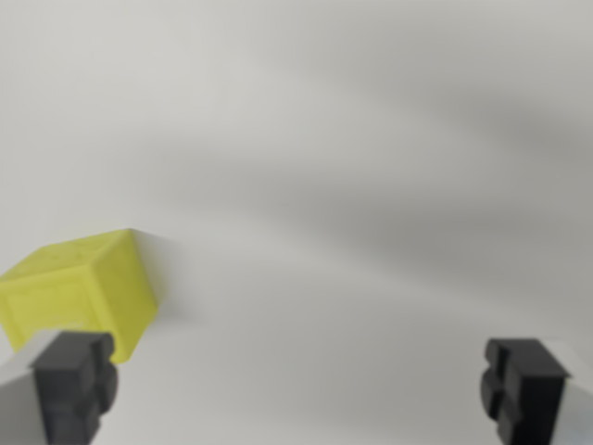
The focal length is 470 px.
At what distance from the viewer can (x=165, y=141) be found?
251 millimetres

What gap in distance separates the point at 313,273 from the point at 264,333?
50mm

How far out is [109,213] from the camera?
26.4 cm

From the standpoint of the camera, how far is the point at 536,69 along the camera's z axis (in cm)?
24.1

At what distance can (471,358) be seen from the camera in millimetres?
295

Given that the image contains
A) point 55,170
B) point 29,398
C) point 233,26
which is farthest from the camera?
point 55,170

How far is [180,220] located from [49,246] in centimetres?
7.5

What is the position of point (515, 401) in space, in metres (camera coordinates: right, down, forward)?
(0.041, 0.035, 0.093)

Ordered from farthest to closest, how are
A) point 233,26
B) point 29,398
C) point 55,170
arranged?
point 55,170 > point 233,26 > point 29,398

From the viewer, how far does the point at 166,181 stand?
0.258 metres

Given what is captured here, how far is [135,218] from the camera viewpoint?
26.5 centimetres

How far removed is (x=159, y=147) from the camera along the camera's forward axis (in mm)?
252

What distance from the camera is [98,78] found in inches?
9.49

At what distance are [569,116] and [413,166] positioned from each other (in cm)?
8.4

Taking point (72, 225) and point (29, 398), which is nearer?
point (29, 398)

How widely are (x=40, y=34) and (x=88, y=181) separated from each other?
76mm

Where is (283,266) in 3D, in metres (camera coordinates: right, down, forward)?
(-0.012, 0.025, 0.275)

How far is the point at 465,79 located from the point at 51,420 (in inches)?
9.08

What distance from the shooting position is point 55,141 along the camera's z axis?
251 millimetres

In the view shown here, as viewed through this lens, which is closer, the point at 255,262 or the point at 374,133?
the point at 374,133

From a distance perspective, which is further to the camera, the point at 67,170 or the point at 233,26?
the point at 67,170

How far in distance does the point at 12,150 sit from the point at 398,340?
245 mm

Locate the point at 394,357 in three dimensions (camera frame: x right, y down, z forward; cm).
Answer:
(5.7, 8.4, 29.5)
